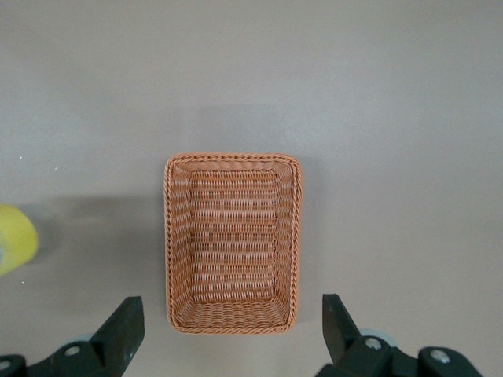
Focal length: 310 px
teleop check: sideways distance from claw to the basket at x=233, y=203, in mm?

left by 25

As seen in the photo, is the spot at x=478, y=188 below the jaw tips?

no

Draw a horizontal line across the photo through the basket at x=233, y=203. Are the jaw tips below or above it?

below

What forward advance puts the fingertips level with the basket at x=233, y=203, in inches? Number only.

17

